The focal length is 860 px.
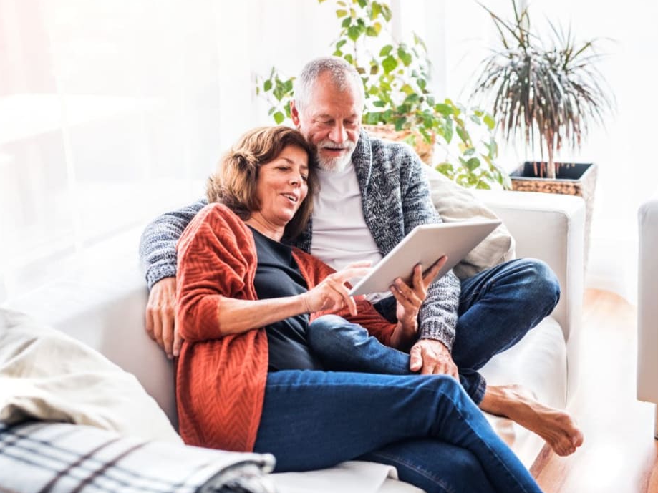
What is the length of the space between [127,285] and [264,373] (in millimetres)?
358

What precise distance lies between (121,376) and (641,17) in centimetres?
284

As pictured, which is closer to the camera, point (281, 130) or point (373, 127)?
point (281, 130)

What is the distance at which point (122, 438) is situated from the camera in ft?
3.87

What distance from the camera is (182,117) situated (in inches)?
106

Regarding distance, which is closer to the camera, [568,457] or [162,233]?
[162,233]

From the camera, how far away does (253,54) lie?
3.01 metres

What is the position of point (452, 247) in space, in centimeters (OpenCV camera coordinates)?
(27, 0, 188)

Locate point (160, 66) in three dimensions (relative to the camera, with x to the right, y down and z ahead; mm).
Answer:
(-504, -539, 2574)

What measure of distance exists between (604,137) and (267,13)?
5.18 ft

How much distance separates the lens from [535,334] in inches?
89.1

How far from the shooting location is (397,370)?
1838mm

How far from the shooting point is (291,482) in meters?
1.55

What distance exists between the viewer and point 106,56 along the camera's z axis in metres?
2.37

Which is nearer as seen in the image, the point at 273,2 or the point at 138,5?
the point at 138,5

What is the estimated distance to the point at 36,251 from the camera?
2235 mm

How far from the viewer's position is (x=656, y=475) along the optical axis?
2231 mm

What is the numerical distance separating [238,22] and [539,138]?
120 cm

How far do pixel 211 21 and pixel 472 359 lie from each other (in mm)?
1439

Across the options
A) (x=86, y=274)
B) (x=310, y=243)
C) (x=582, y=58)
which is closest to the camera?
(x=86, y=274)

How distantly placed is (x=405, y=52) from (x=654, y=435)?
1508 millimetres

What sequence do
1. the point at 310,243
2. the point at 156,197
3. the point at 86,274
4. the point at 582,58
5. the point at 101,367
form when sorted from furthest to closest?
the point at 582,58 → the point at 156,197 → the point at 310,243 → the point at 86,274 → the point at 101,367

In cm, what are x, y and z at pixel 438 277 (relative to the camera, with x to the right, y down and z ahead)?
(26, 8, 205)
